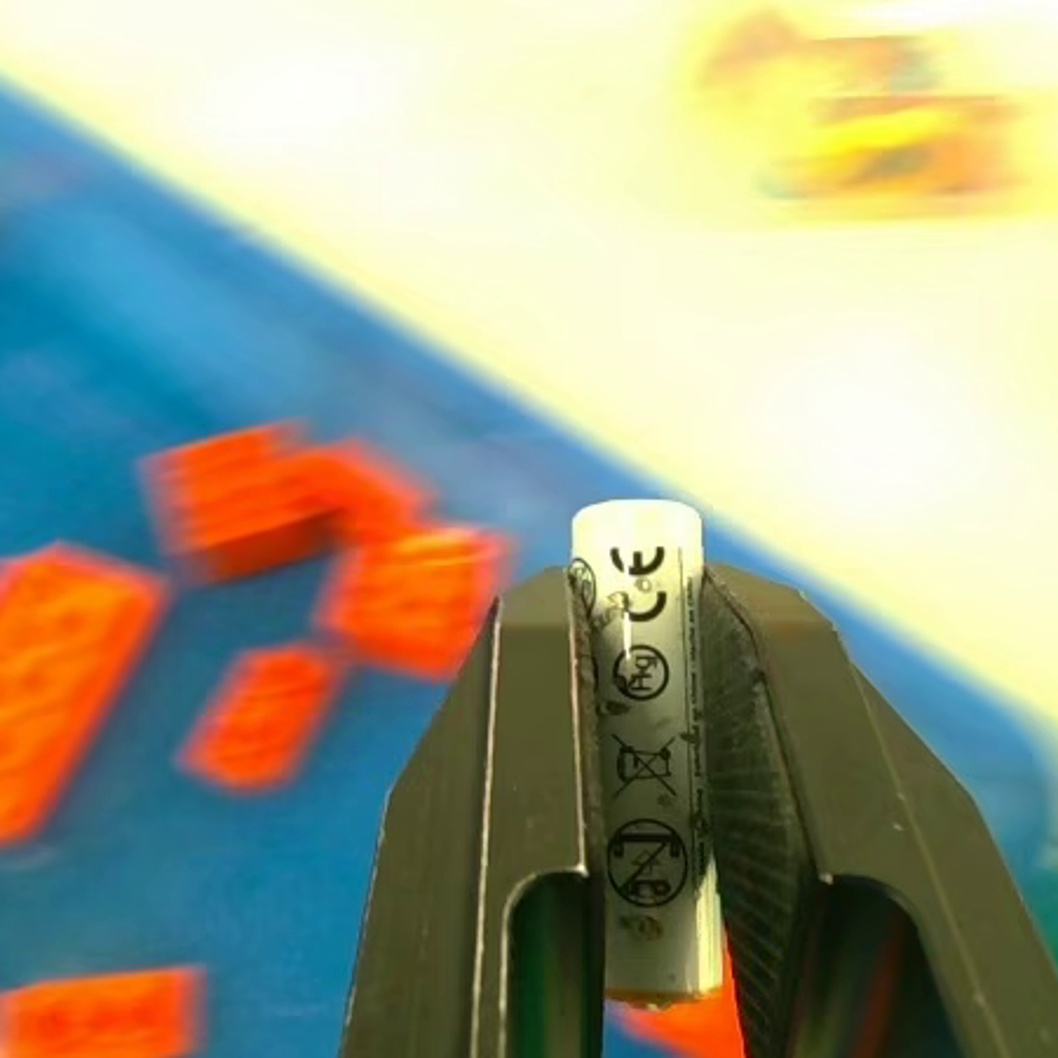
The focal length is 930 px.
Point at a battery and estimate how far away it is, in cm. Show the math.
Location: (639, 550)
Opposite edges: (633, 500), (658, 1006)
Size in the image = √((658 − 633)² + (1006 − 500)²) = 507 px
Actual size ≈ 4.9 cm
Distance from the camera = focal length × actual size / size in the image = 930 × 4.9 / 507 = 9.0 cm
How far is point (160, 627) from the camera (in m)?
0.228
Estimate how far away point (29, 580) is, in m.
0.232
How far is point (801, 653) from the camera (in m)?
0.075
